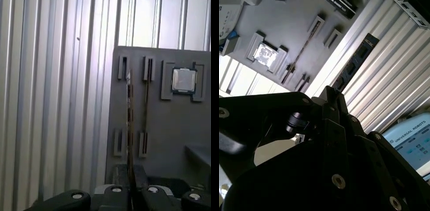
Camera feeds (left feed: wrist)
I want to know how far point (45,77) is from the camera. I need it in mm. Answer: It's about 365 mm away.
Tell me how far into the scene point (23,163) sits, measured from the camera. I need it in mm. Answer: Its depth is about 375 mm.
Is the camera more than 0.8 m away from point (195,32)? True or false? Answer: false
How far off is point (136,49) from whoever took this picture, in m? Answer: 0.352 m, roughly.
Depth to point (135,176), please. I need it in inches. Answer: Estimated at 5.6 in.
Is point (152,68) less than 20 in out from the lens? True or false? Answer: true
